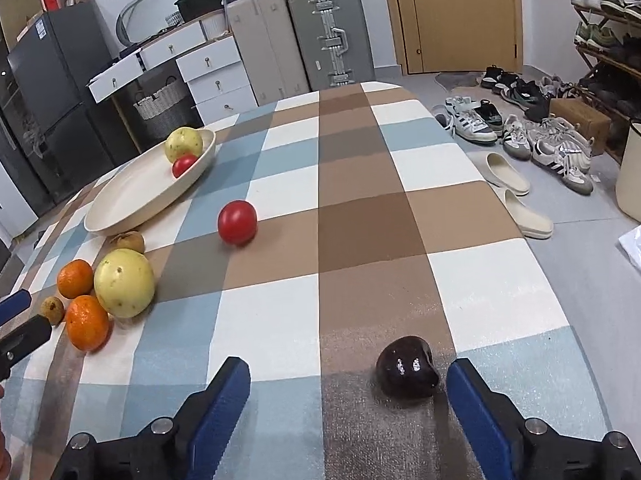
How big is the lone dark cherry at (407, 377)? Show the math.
Actual span ~ 3.0 cm
Endpoints: (395, 339), (415, 401)
Span in pixels = sqrt((415 - 395)**2 + (401 - 339)**2) = 65 px
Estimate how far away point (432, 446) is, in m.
0.130
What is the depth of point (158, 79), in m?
1.746
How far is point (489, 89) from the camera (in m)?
1.670
